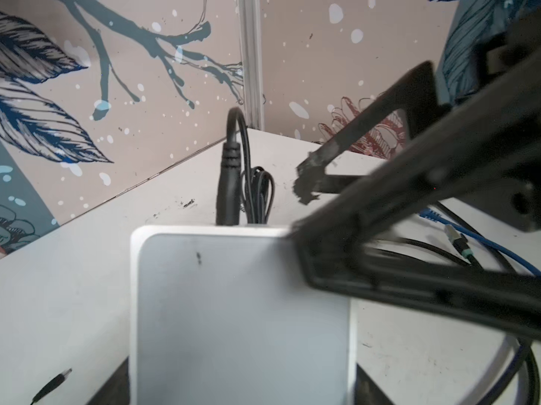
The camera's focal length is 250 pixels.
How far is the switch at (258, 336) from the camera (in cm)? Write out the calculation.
Real size ≈ 6.9 cm
Opposite edges: (129, 336), (356, 336)
Size in pixels = 356 - 129 = 227 px
Distance from the camera = focal length * real size / size in pixels = 250 * 6.9 / 227 = 7.6 cm
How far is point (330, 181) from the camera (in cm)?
14.5
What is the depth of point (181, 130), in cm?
62.2
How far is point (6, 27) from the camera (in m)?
0.36
